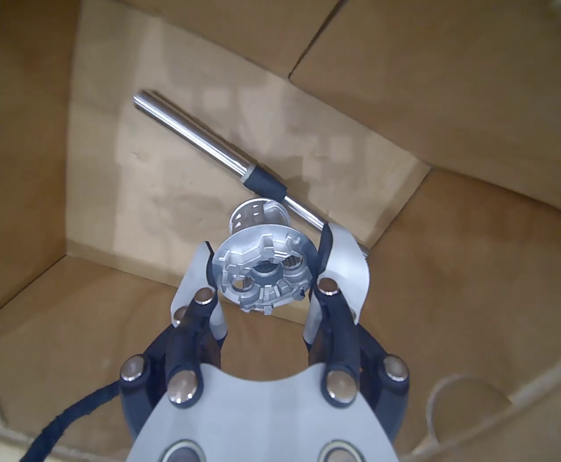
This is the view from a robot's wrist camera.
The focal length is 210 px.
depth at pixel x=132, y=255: 21.2 centimetres
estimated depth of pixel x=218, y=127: 16.5 centimetres
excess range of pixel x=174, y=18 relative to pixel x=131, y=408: 6.6 centimetres
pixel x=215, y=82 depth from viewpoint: 15.0 centimetres
